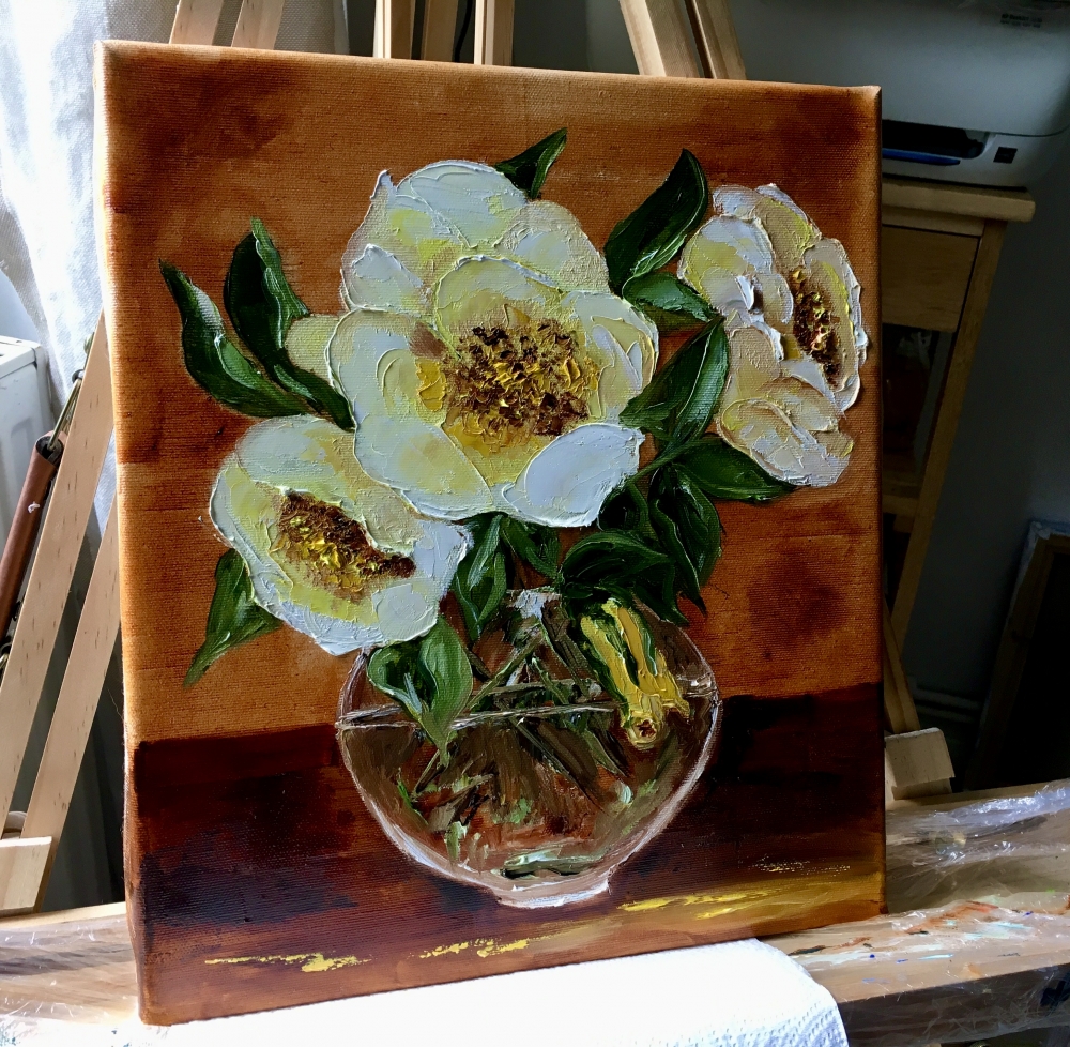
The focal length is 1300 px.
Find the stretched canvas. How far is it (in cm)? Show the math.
Position in the image: (487, 515)
Edges: (479, 972), (494, 73)
Size in the image = sqrt((494 - 479)^2 + (972 - 73)^2) = 899 px
Physical size: about 34.0 cm
Distance from the camera = focal length * physical size / size in the image = 1300 * 34.0 / 899 = 49.2 cm
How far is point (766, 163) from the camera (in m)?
0.505
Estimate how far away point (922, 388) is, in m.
0.722
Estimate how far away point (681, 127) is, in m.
0.495
